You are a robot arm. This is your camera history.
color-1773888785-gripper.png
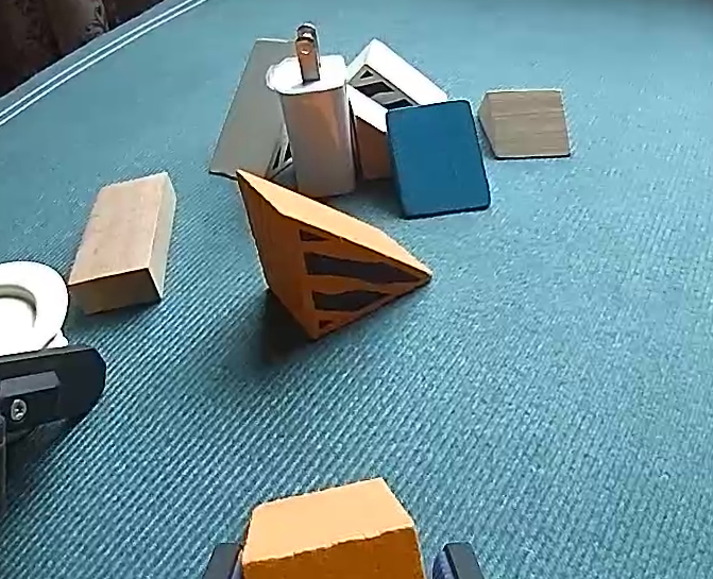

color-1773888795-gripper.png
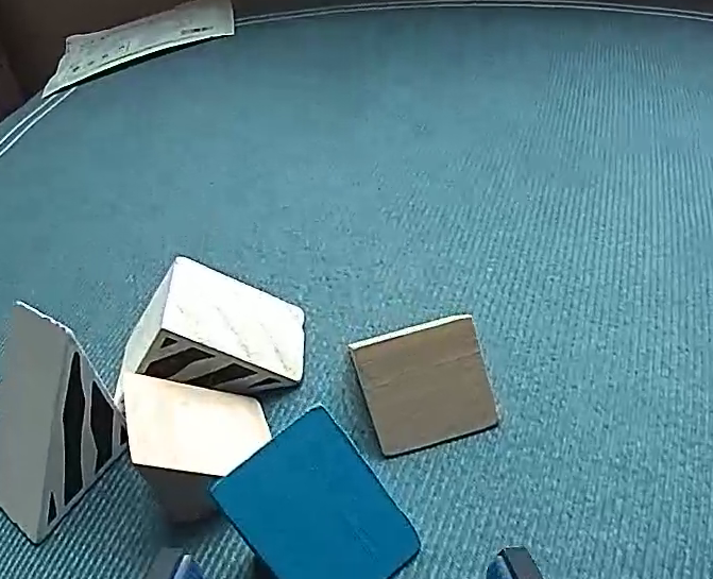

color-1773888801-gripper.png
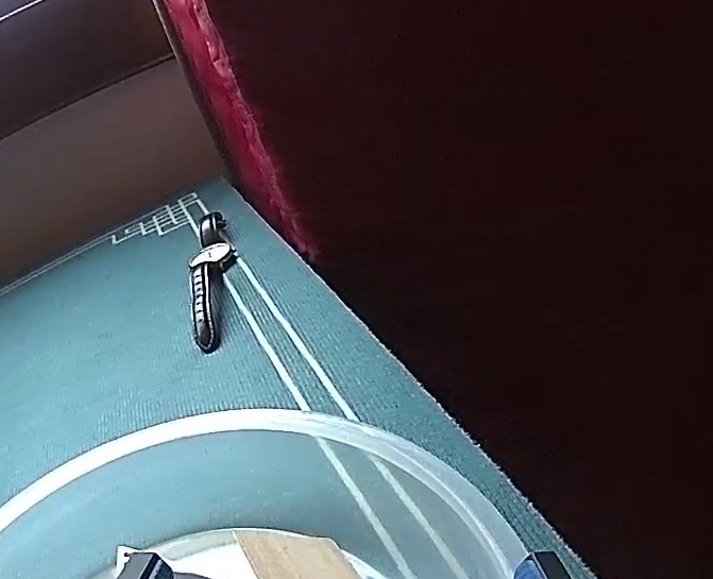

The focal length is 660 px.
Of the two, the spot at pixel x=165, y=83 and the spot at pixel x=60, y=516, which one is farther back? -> the spot at pixel x=165, y=83
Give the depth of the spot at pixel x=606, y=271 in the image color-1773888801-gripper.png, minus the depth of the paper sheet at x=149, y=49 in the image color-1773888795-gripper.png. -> 10.3 cm
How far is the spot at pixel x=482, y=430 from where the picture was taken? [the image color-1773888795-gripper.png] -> 15.4 cm
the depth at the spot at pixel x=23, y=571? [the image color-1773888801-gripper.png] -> 21.2 cm
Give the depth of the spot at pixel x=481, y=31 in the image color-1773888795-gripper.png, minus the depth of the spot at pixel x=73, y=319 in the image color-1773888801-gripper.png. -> -8.8 cm
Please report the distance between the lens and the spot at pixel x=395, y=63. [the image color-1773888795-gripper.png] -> 33.2 cm
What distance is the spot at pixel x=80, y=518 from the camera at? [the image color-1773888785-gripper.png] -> 14.3 cm
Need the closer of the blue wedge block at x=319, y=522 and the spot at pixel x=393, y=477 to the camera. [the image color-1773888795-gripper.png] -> the blue wedge block at x=319, y=522
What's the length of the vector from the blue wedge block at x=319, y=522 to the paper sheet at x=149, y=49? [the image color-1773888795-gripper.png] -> 39.7 cm
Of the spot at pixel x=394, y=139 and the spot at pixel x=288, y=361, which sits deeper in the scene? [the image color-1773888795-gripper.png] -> the spot at pixel x=394, y=139
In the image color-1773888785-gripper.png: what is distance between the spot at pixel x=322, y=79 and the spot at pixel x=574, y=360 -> 12.2 cm
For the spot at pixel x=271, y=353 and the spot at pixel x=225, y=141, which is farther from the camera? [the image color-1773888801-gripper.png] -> the spot at pixel x=225, y=141
